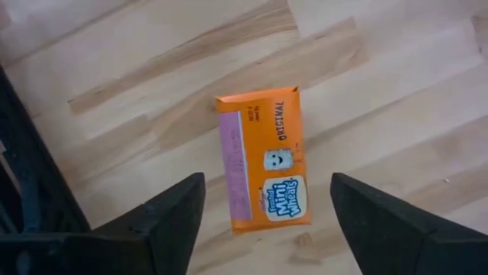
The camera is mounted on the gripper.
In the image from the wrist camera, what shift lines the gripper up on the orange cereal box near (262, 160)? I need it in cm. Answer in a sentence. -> Getting the TCP in line with the orange cereal box takes 0.2 centimeters left and 0.5 centimeters up.
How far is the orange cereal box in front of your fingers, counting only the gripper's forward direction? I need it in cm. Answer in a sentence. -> The approach-axis offset between the TCP and the orange cereal box is 1.3 centimeters.
